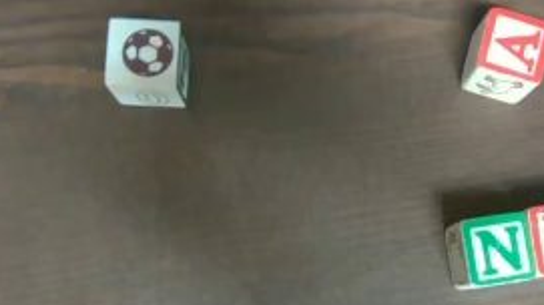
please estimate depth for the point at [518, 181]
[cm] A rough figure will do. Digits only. 30
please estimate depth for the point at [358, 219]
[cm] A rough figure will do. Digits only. 30
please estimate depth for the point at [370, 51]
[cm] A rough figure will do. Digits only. 32
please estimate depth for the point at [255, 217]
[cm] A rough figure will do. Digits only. 30
